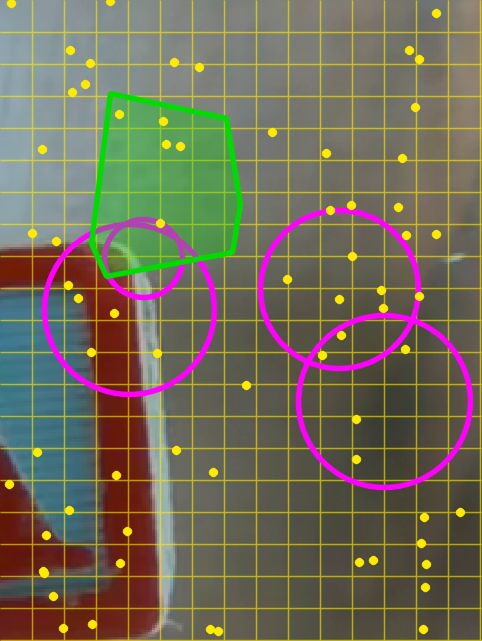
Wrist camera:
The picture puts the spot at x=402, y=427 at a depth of 20.5 centimeters.
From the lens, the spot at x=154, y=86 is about 20.2 centimeters away.
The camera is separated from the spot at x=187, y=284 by 20.1 centimeters.
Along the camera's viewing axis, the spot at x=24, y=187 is 19.9 centimeters out.
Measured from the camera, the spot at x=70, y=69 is 20.0 centimeters away.
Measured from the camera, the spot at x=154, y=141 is 20.1 centimeters away.
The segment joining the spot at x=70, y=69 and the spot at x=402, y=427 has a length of 9.1 centimeters.
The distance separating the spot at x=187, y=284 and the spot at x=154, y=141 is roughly 2.7 centimeters.
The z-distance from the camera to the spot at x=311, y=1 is 20.5 centimeters.
